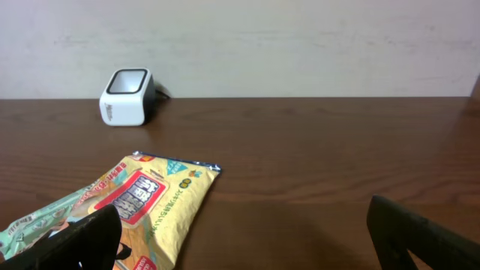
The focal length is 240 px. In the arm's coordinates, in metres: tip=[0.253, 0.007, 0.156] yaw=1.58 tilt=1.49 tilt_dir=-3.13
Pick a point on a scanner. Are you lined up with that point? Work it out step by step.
Scanner: pixel (125, 97)
Going straight down, the gripper lands: below the image
Offset right in the image ≈ -0.222 m
Offset up in the image ≈ 0.377 m
Image right, in the arm's axes = (cos(yaw), sin(yaw)) = (cos(1.58), sin(1.58)) = (-0.009, 1.000)
Image up, in the arm's axes = (-sin(yaw), cos(yaw)) = (-1.000, -0.009)
Move = offset right × image right + offset up × image up = -0.222 × (-0.009, 1.000) + 0.377 × (-1.000, -0.009) = (-0.375, -0.225) m
New position = tip + move = (0.253, 0.007) + (-0.375, -0.225) = (-0.122, -0.218) m
Length of the move = √((-0.375)² + (-0.225)²) = 0.437 m
Lined up (within 0.02 m)? 0.437 ≥ 0.02, so no
